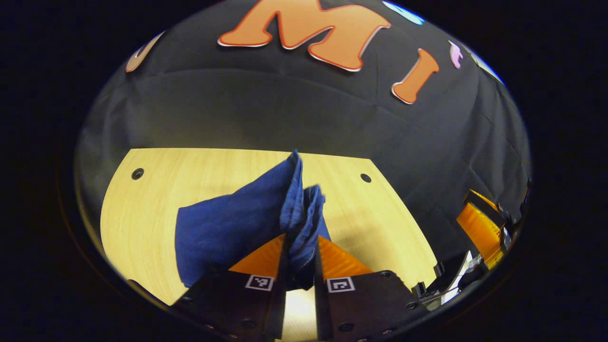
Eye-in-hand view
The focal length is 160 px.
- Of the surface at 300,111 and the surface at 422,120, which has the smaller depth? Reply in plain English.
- The surface at 300,111 is nearer the lens.
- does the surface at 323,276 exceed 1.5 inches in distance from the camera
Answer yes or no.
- yes
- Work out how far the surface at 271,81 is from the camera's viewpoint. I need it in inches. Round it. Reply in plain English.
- It's roughly 13 inches from the lens.
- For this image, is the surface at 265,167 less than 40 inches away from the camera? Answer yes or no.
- yes
